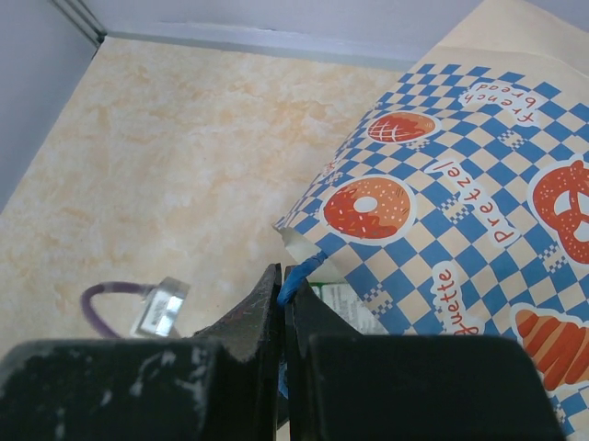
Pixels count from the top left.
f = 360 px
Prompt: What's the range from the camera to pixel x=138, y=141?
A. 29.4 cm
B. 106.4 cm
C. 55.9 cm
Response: C

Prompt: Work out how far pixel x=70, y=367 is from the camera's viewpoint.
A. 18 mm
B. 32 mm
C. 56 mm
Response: B

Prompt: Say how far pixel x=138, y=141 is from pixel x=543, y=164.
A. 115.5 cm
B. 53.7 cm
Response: B

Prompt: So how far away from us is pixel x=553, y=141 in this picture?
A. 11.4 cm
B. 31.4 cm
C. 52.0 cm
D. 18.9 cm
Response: D

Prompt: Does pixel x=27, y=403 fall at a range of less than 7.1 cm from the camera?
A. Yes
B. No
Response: A

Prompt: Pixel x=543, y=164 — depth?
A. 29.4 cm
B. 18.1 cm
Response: B

